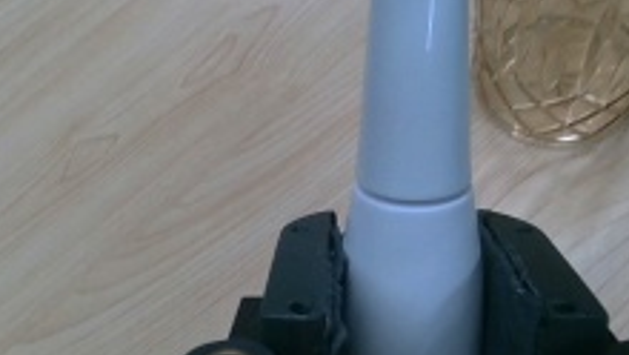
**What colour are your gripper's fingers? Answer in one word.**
Black

**Please report the distance between the lens and the surface at [321, 176]. Measure in meters.**
~0.266 m.

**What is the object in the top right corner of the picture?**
It is a clear, amber-tinted glass container with a criss-cross pattern.

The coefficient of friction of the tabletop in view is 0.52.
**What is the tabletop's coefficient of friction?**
The tabletop's coefficient of friction is 0.52.

**depth check: the surface at [158, 190] beyond the surface at [613, 244]? Yes or no?**
Yes.

**The surface at [210, 322] or the surface at [161, 52], farther from camera?**
The surface at [161, 52].

**Which is farther away in this picture, the surface at [481, 87] or the spot at [413, 173]?**
The surface at [481, 87].

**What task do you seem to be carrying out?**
I seem to be gripping a smooth, pale tapered object, perhaps to pick it up or move it.

